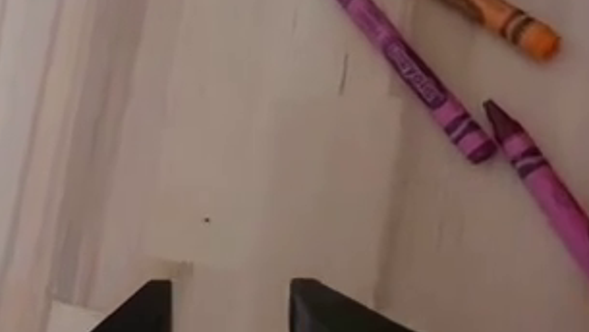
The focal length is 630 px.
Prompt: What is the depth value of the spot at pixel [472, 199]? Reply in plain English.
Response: The camera depth at the spot at pixel [472, 199] is 20.2 cm.

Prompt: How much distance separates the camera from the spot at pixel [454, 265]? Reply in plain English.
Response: The camera sees the spot at pixel [454, 265] at a depth of 19.9 cm.

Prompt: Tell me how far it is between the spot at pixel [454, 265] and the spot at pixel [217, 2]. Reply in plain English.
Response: The spot at pixel [217, 2] lies at a distance from the spot at pixel [454, 265] of about 13.3 cm.

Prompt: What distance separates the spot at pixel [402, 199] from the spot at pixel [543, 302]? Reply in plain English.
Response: The 3D distance between the spot at pixel [402, 199] and the spot at pixel [543, 302] comes to 5.0 cm.

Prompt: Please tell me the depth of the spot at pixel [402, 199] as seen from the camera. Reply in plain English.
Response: From the lens, the spot at pixel [402, 199] is about 20.9 cm away.

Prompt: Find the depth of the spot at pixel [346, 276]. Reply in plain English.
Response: The spot at pixel [346, 276] appears at a camera distance of 21.0 cm.

